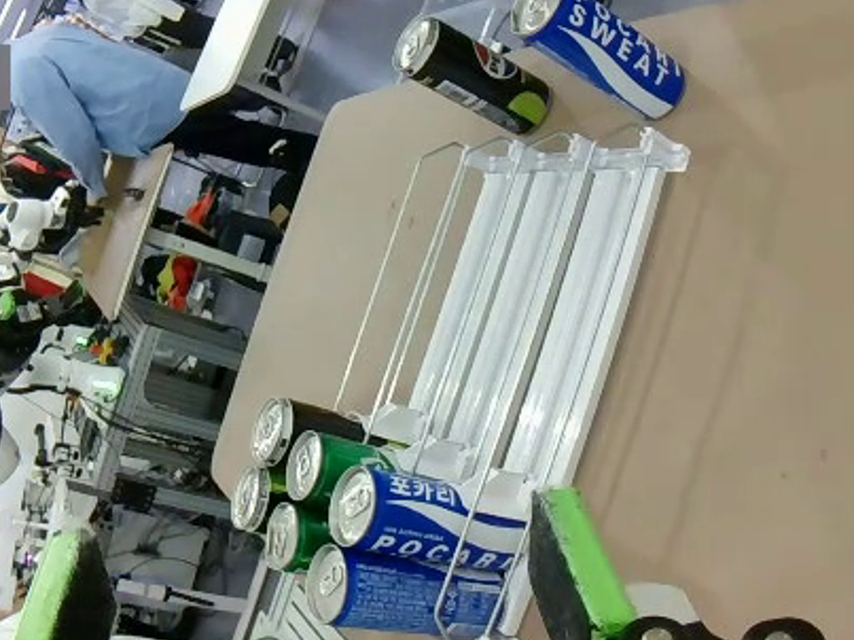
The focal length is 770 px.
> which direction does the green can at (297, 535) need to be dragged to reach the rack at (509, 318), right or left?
Right.
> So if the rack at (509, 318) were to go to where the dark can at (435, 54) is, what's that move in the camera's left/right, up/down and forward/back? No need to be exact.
Left: 60 mm; up: 215 mm; back: 18 mm.
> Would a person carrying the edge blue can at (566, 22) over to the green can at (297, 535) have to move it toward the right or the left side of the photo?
Left.
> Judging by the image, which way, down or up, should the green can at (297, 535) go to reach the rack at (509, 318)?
Up.
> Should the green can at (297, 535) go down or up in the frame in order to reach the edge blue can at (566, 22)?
Up.
